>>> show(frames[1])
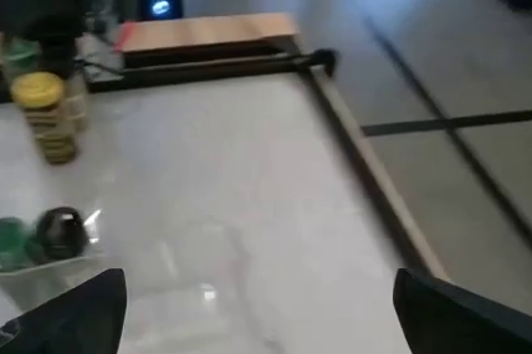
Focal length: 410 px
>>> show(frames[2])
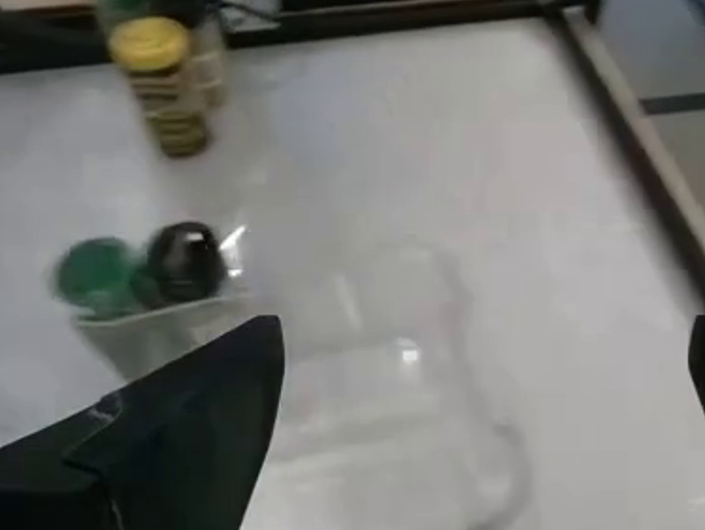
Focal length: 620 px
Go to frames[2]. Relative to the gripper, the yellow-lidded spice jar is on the left.
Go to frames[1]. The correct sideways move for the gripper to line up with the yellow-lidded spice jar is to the left.
